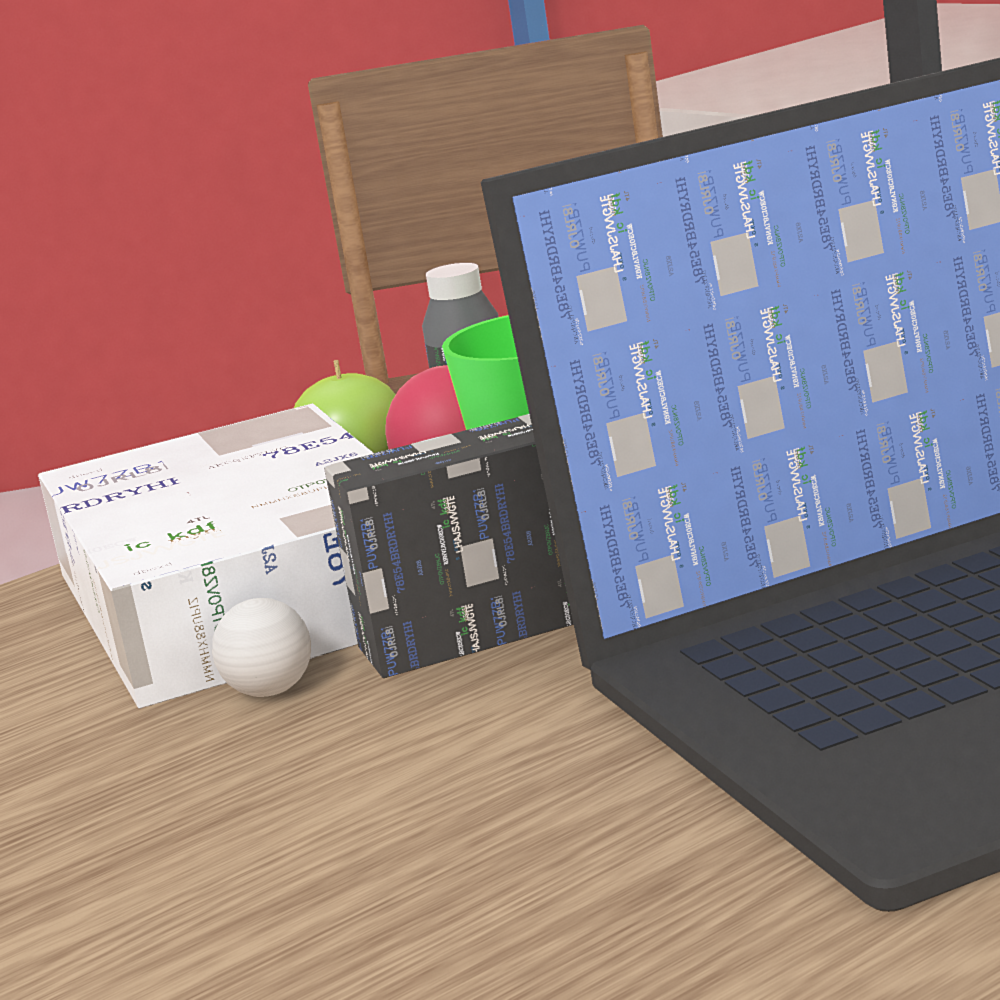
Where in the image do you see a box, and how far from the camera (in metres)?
[203, 543], 0.939 metres

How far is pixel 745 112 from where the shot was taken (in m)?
3.00

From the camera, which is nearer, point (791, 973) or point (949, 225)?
point (791, 973)

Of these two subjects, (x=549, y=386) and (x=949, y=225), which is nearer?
(x=549, y=386)

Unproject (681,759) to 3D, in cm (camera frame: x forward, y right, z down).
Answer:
(80.1, 6.9, 9.9)

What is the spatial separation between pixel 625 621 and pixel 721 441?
0.279ft

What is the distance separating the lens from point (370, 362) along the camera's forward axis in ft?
8.71

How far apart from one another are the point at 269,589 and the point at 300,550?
0.02 metres

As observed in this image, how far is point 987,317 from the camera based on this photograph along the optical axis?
3.002 ft

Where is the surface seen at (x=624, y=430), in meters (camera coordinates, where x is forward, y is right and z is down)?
(0.859, 0.051, -0.028)

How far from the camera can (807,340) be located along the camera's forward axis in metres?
0.88

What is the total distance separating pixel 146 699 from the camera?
3.024 feet

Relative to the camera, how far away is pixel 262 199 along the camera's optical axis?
3.86 meters

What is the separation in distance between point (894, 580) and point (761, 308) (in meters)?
0.13

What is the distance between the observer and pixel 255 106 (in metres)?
3.81

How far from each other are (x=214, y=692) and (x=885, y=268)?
1.132 feet

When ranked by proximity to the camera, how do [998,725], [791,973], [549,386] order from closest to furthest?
[791,973] < [998,725] < [549,386]

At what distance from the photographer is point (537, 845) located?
0.76 m
